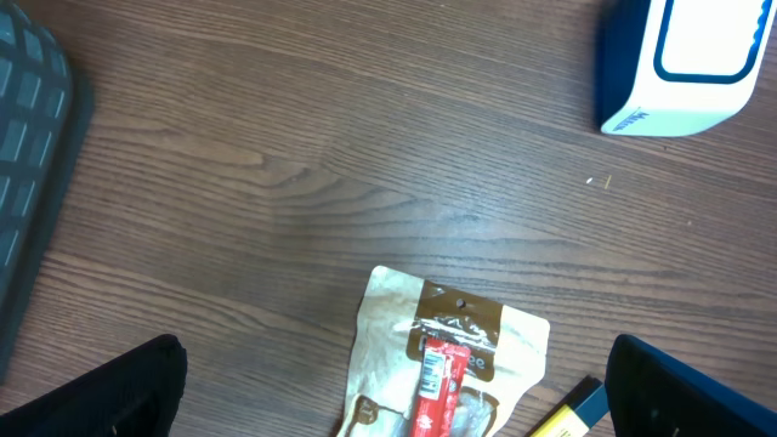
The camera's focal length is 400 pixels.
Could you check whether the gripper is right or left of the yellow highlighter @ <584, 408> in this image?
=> Left
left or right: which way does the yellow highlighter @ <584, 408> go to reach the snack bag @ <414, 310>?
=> Left
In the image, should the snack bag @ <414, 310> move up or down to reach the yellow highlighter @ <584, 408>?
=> Down
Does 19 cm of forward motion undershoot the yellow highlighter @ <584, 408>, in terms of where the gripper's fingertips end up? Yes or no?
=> No
